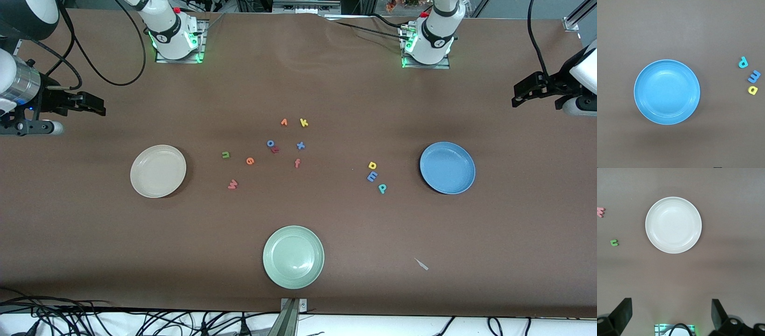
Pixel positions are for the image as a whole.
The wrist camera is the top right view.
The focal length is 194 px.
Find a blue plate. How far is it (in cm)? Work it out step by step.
Pixel: (666, 92)
Opposite edges: (633, 92), (700, 92)
Apparent span = 700 − 633 = 67 px
Actual span ≈ 20.0 cm
Distance from the camera = focal length × actual span / apparent span = 194 × 20.0 / 67 = 57.9 cm
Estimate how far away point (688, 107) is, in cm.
59.6
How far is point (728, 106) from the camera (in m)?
0.61
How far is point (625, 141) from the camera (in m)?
0.64
